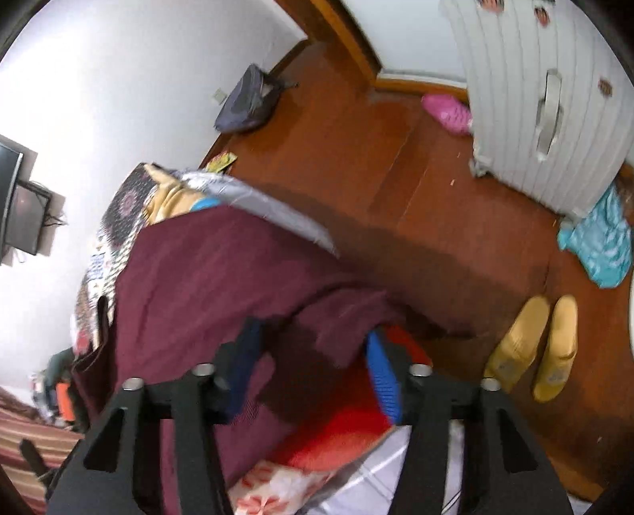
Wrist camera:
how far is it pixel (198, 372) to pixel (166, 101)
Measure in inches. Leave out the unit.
64.5
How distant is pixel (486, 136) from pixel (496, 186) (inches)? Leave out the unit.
9.1
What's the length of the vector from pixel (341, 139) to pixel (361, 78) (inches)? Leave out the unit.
16.9
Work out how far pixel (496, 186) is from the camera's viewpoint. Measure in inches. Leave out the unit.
21.6
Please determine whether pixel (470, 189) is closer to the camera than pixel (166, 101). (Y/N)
Y
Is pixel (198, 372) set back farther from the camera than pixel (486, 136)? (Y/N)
N
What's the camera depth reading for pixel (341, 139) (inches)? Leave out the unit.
35.8
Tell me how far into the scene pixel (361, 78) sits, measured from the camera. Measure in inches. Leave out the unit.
37.9
